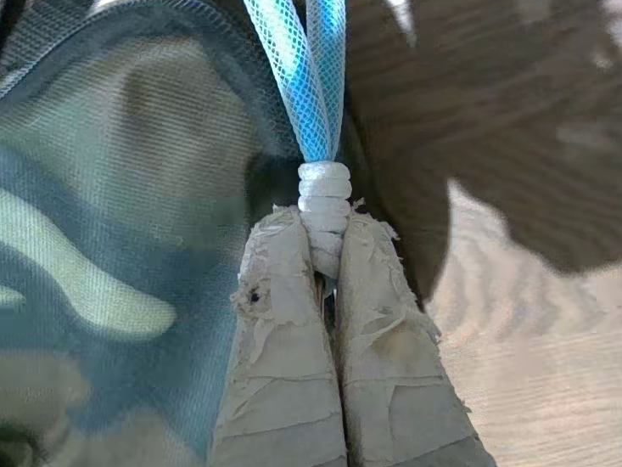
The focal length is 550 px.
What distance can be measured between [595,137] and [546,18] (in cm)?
6.7

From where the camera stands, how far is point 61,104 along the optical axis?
0.13 m

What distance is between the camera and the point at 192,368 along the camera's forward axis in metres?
0.16

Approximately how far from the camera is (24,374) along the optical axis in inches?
7.18

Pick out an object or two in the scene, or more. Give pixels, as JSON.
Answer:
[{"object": "blue mesh pull cord", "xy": [304, 55]}]

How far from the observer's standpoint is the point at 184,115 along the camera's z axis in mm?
125

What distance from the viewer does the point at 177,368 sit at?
16.1 centimetres

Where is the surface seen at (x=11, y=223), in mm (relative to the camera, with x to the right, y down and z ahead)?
(-84, -3, 148)

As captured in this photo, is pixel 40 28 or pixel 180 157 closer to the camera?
pixel 180 157

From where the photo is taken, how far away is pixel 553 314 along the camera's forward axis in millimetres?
340

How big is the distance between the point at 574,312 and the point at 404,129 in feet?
0.51

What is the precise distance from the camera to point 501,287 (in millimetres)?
337

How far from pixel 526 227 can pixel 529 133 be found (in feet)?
0.18

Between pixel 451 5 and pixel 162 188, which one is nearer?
pixel 162 188

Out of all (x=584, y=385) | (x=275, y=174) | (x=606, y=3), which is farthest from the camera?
(x=584, y=385)

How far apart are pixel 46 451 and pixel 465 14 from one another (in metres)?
0.27

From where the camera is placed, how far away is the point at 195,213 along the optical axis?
0.446 ft

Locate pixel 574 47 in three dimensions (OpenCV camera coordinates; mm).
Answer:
(127, -89, 277)
